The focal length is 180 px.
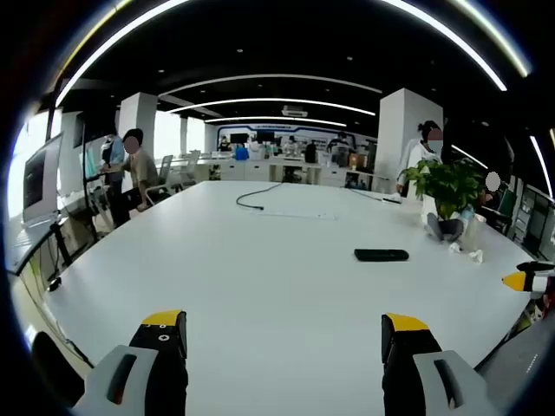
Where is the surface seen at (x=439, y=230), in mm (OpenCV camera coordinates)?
(522, 27, 468)

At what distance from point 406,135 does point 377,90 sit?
1.48 meters

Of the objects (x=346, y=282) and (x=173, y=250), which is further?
(x=173, y=250)

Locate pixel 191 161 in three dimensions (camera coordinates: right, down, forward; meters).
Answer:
(-1.525, -0.966, 2.517)

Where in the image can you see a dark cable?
[239,198]

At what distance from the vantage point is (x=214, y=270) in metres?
0.32

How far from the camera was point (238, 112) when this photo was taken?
16.941 ft

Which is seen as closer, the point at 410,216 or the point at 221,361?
the point at 221,361

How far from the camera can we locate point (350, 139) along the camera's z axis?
522.0 cm

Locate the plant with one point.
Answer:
(447,195)

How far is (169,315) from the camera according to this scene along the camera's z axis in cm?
8.3

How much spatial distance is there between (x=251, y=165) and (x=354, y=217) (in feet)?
7.66

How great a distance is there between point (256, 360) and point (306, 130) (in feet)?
18.88

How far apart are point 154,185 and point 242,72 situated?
2838mm

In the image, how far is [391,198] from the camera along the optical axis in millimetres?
1012

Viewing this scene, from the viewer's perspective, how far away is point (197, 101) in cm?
396.5

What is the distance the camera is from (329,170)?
271.7cm

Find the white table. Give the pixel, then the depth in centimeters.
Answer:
(260, 260), 36.6 centimeters

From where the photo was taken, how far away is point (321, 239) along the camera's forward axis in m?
0.47

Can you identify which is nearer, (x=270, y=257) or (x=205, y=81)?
(x=270, y=257)
